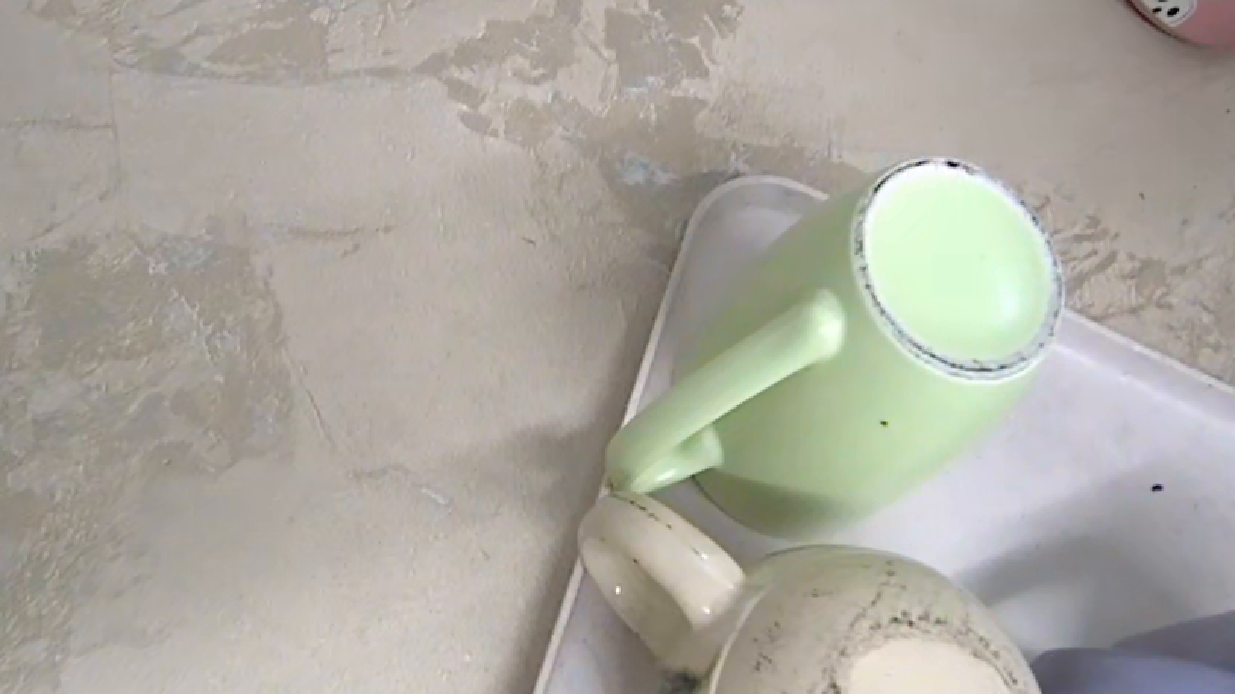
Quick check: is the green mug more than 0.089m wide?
No
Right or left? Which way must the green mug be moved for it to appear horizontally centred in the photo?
Left
